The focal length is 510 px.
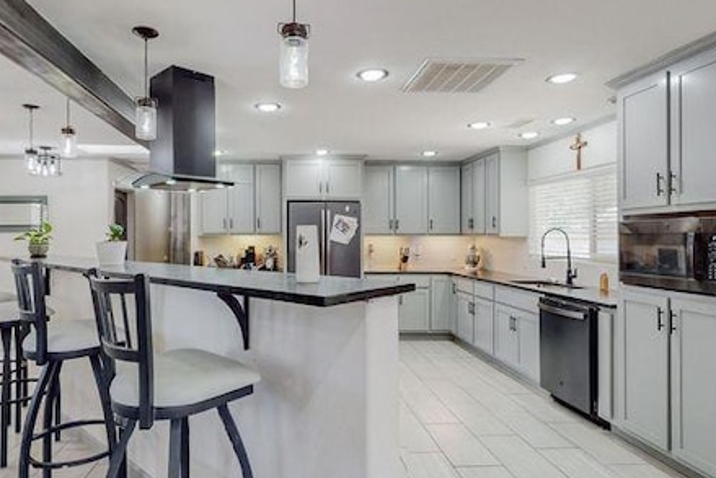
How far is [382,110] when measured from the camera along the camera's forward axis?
4.12 meters

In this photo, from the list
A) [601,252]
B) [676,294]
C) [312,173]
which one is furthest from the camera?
[312,173]

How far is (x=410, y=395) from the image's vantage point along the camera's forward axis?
168 inches

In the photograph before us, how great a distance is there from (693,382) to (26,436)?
3354 mm

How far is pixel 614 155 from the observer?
440 centimetres

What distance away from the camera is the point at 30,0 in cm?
214

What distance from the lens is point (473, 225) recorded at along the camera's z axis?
256 inches

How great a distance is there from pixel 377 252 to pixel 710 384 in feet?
14.8

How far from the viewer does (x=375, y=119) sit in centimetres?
445

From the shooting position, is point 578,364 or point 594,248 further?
point 594,248

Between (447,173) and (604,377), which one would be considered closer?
(604,377)

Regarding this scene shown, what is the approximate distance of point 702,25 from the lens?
8.52ft

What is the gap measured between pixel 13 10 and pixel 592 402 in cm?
416

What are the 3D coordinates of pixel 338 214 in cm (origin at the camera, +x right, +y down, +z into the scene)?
(-26, -31, 636)

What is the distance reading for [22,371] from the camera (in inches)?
124

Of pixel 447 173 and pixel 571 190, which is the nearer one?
pixel 571 190

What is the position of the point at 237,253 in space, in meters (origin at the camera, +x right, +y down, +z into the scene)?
(-1.65, 0.20, 6.75)

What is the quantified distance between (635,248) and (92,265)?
3379 mm

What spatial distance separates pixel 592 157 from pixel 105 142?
4.91 m

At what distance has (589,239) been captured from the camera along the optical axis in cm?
485

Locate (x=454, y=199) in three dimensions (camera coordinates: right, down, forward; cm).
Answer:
(126, -52, 681)

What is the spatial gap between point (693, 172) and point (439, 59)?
152cm

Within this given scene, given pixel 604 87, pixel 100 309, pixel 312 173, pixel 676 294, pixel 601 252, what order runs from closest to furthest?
pixel 100 309, pixel 676 294, pixel 604 87, pixel 601 252, pixel 312 173
